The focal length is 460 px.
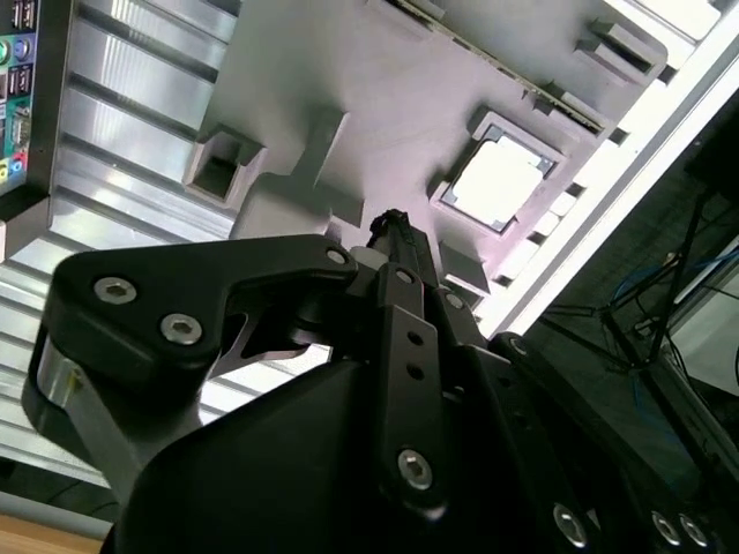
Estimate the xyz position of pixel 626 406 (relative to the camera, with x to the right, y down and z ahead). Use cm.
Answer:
(88.3, 45.6, 154.9)

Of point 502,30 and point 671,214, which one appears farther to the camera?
point 671,214

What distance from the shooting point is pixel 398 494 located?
2.38 inches

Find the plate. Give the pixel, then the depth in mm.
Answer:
[345, 68], 258 mm

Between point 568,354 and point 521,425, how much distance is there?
4.887ft

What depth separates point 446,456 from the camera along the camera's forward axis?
2.76 inches

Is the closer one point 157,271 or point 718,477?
point 157,271

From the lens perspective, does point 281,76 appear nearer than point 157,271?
No

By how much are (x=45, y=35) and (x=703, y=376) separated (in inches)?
63.19

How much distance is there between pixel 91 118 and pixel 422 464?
12.14 inches

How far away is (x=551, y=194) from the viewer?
0.959 feet

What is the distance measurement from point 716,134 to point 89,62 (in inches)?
50.16

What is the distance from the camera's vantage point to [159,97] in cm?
27.6

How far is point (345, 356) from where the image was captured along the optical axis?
11.1 centimetres

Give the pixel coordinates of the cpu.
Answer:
(500,185)

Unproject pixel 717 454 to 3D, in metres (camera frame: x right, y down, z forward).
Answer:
(0.760, 0.393, 0.983)

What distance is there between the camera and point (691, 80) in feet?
0.85

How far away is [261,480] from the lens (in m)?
0.06

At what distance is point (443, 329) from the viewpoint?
0.12 meters
